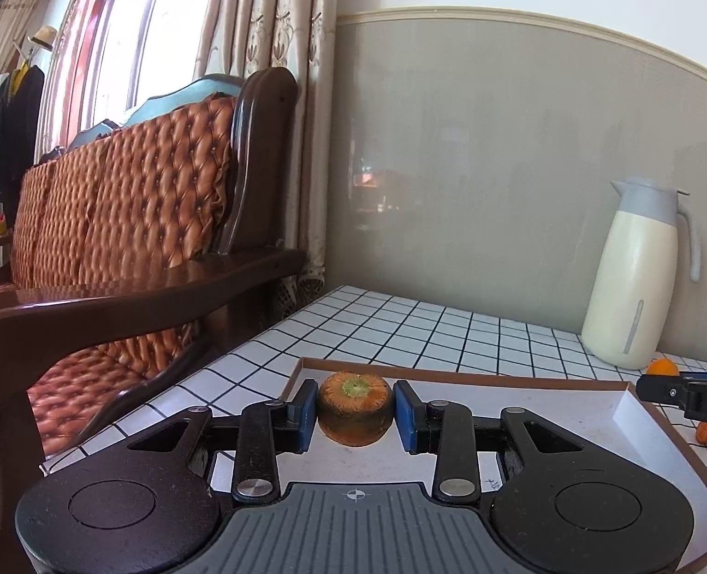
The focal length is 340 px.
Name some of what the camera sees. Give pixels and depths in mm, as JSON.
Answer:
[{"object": "brown persimmon", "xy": [354, 409], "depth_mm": 123}]

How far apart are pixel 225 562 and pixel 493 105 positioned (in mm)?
635

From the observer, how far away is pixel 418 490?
0.190 ft

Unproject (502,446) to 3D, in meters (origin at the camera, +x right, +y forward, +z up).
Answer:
(0.042, 0.084, -0.045)

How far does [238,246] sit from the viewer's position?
0.52m

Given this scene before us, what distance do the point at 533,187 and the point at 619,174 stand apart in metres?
0.17

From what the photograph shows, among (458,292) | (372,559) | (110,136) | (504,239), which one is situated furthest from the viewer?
(110,136)

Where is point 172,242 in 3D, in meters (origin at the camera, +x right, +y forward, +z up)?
(-0.304, 0.523, 0.078)

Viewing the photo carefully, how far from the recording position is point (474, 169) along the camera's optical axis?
21.27 inches

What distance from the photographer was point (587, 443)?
0.216ft

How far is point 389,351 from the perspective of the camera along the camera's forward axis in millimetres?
404

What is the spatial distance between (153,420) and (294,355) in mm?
174

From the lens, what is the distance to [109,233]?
0.62 metres

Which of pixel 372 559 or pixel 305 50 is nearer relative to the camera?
pixel 372 559

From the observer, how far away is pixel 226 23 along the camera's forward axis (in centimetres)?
54.8

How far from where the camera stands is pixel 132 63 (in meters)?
0.94

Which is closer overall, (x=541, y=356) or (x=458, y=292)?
(x=541, y=356)

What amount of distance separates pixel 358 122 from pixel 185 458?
63.8cm
